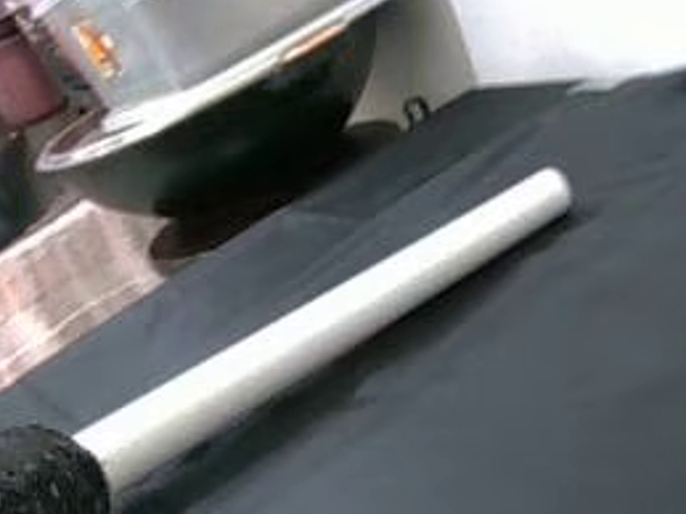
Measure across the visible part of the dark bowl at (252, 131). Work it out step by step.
Actual size ≈ 28.0 cm
Edges: (87, 196), (360, 89)
Size in pixels = √((360 − 87)² + (196 − 89)²) = 293 px
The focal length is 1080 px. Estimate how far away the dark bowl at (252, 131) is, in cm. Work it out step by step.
Distance = focal length × actual size / size in pixels = 1080 × 28.0 / 293 = 103.2 cm
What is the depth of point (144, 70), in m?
0.948
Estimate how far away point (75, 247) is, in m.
1.268
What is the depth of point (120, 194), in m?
1.026
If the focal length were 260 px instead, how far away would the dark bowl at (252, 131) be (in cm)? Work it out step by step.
Distance = focal length × actual size / size in pixels = 260 × 28.0 / 293 = 24.8 cm
